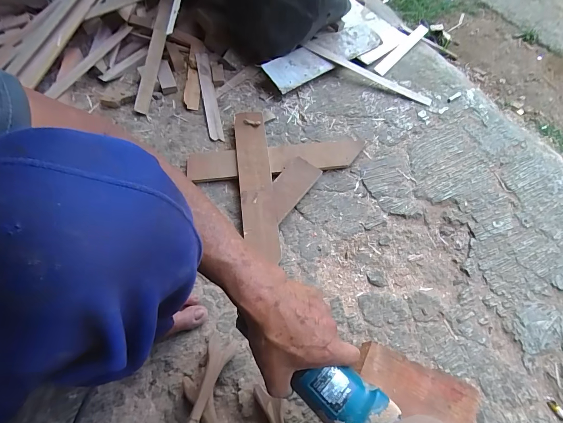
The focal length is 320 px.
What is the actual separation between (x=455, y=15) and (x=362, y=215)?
97.6 centimetres

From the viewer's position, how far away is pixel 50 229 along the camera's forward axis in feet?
0.449

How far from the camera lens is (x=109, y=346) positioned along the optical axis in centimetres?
17.4

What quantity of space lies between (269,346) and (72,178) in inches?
9.10

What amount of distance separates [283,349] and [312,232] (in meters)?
0.299

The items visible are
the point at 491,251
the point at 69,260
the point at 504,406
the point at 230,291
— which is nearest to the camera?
the point at 69,260

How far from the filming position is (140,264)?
0.533 ft

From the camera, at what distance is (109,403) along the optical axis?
457 millimetres

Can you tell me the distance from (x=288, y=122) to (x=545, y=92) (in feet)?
2.696

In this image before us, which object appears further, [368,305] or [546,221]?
[546,221]

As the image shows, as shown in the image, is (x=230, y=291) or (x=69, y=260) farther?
(x=230, y=291)

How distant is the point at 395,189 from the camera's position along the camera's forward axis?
0.625m

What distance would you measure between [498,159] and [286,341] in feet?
2.037

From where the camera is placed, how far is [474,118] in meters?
0.715

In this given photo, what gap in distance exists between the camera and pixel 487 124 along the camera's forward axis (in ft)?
2.312

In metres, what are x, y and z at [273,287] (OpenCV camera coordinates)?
(-0.008, 0.075, 0.314)

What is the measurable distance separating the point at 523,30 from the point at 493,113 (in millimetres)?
598

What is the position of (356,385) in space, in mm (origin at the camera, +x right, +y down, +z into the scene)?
(81, 189, 341)

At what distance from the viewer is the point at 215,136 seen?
0.676 meters

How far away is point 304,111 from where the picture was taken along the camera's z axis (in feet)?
2.350

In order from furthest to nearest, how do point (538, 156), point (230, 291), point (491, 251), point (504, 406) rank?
point (538, 156) → point (491, 251) → point (504, 406) → point (230, 291)

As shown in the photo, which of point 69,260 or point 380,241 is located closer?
point 69,260

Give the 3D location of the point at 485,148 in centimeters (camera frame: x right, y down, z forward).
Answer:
(44.3, -13.6, 67.0)
